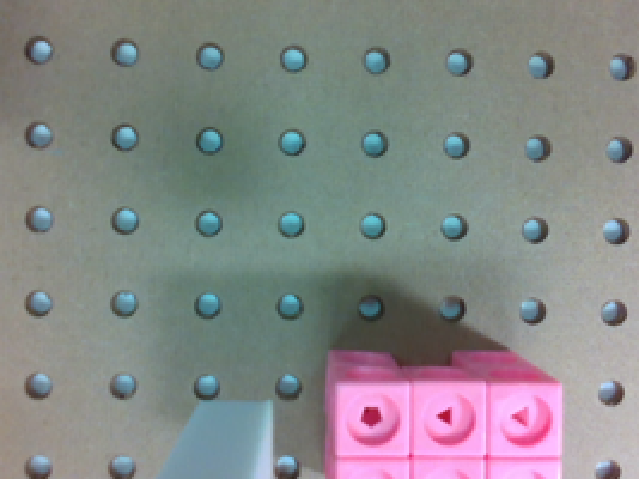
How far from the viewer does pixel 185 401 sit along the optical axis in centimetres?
22.7

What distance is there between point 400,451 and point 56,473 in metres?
0.109

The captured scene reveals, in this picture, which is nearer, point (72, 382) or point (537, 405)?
point (537, 405)

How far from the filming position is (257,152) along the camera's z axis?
0.225m

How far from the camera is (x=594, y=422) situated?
0.235m

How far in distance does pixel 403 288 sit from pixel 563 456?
7.4cm

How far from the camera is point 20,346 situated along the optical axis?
0.224 m

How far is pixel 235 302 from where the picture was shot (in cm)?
22.7

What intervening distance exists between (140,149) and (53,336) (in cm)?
6.3

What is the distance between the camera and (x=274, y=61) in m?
0.224

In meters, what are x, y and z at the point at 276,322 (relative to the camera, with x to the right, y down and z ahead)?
(-0.013, 0.026, 0.228)

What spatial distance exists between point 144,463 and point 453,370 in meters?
0.099

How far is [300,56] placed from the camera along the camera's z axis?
226mm

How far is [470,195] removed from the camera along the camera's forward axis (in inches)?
9.00

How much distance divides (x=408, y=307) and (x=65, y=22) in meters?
0.135

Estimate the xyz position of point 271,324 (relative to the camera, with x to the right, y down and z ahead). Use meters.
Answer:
(-0.015, 0.026, 0.228)

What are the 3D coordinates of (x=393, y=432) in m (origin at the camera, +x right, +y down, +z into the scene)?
(0.019, 0.049, 0.190)

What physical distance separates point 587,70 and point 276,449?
0.498ft

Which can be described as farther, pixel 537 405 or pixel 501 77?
pixel 501 77

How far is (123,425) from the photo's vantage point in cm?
22.7
